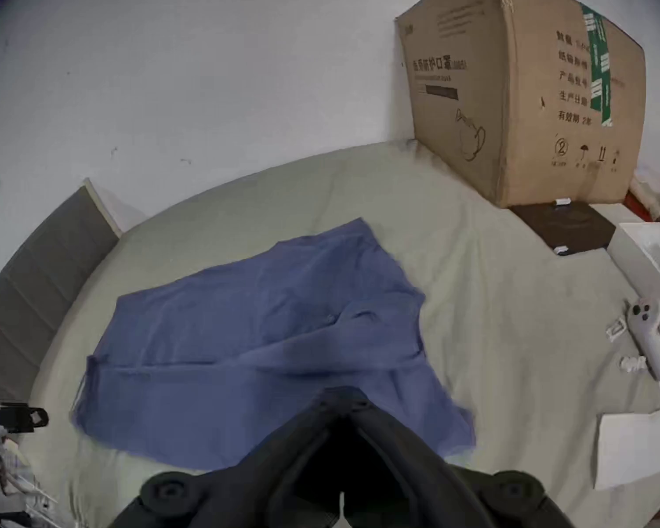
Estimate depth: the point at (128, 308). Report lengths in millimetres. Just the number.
467
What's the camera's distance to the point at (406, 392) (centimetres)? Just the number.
22.0
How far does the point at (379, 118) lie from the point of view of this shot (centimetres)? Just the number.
84.5
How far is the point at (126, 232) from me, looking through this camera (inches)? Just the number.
40.6
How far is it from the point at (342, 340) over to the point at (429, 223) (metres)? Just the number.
0.275
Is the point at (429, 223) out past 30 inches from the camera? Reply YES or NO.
NO
